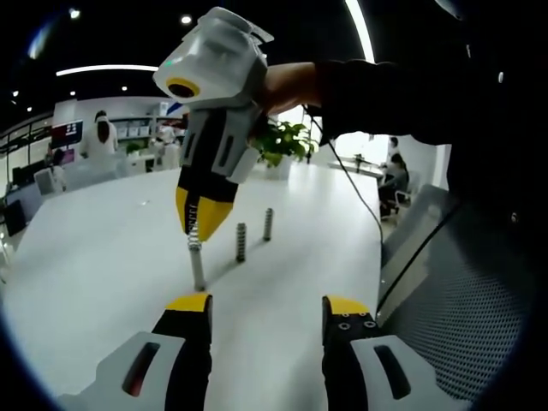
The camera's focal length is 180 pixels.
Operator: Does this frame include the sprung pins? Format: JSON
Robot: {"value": true}
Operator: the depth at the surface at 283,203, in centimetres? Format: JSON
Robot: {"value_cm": 54.7}
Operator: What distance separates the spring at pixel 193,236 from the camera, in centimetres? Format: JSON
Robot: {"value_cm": 17.0}
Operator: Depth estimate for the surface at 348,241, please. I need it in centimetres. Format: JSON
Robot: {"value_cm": 34.5}
